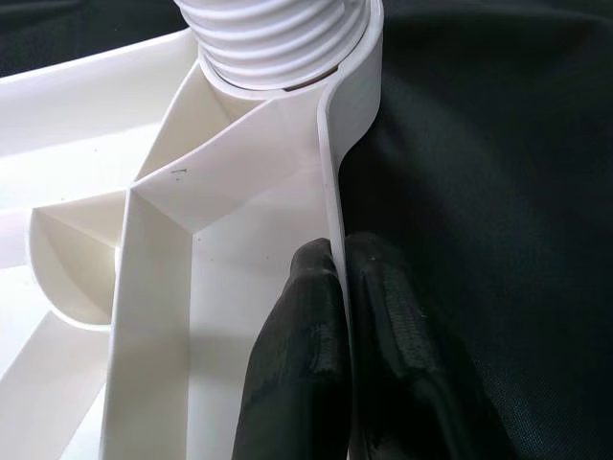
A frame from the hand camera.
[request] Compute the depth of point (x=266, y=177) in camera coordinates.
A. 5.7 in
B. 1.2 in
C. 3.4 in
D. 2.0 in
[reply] A
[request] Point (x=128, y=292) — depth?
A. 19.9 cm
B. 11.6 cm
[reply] B
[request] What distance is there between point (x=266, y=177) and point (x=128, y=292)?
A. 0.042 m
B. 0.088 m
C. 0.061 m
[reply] C
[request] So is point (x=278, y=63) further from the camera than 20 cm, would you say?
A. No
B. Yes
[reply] A
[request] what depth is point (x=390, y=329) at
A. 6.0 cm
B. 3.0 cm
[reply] A
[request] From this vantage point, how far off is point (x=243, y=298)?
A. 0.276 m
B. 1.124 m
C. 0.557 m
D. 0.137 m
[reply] D
